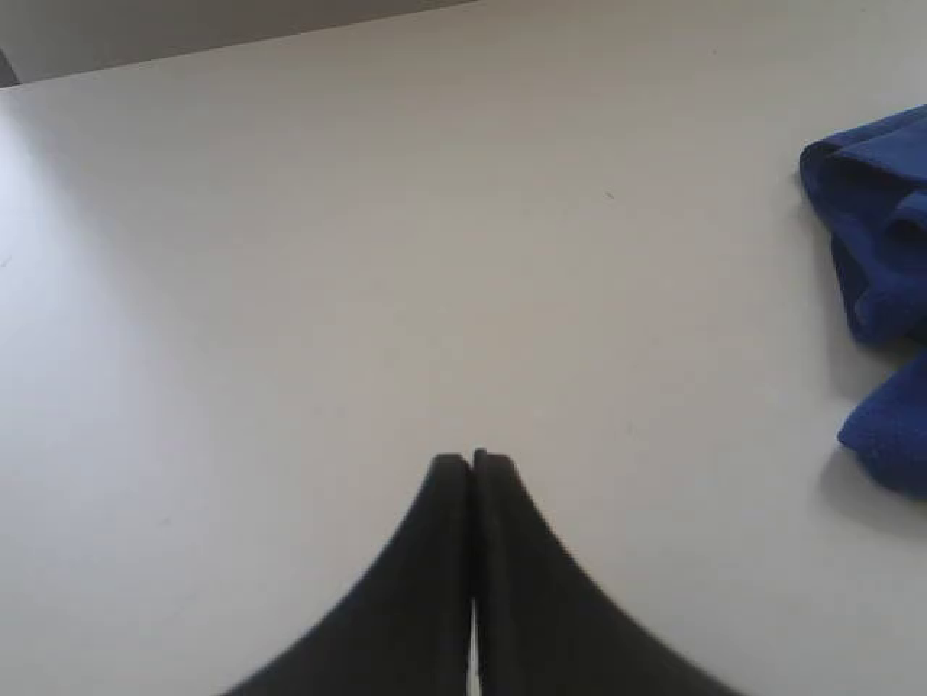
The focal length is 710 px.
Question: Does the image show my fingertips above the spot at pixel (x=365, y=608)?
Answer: yes

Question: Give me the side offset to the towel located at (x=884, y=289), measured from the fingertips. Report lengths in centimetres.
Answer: 16 right

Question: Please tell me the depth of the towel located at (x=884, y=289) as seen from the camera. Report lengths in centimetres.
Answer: 28

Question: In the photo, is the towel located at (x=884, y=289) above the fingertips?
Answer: yes

